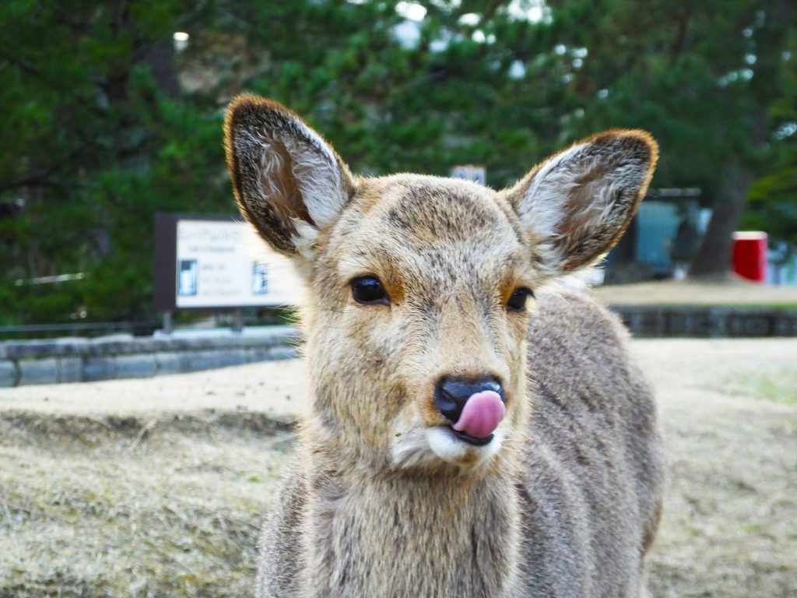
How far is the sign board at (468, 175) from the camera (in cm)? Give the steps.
Opposite edges: (450, 169), (486, 179)
Physical size ≈ 37.1 cm
Size in pixels = √((486 − 450)² + (179 − 169)²) = 37 px
Focal length ≈ 960 px
Depth = focal length × physical size ÷ size in pixels = 960 × 37.1 ÷ 37 = 962.6 cm
